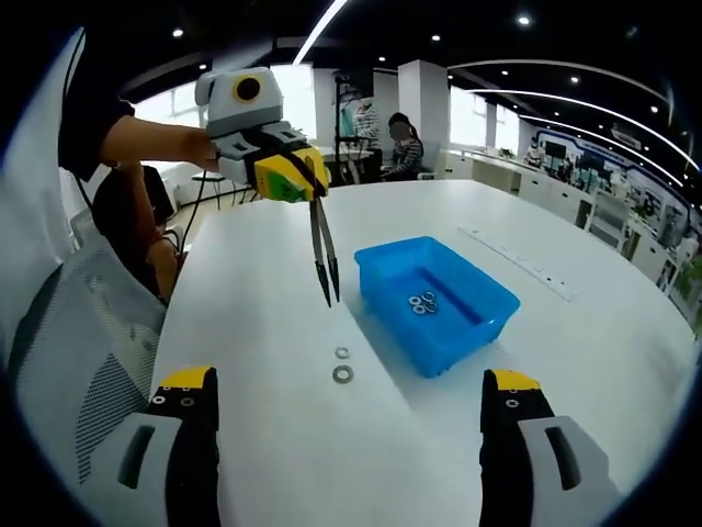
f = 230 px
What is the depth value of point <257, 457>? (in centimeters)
The depth is 12.2cm.
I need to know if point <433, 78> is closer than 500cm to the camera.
yes
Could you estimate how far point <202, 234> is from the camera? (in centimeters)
It's roughly 48.4cm from the lens.
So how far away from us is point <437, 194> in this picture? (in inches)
The camera is 27.7in from point <437, 194>.
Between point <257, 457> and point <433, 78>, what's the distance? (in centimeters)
About 481.3cm.
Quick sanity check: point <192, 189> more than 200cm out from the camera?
yes
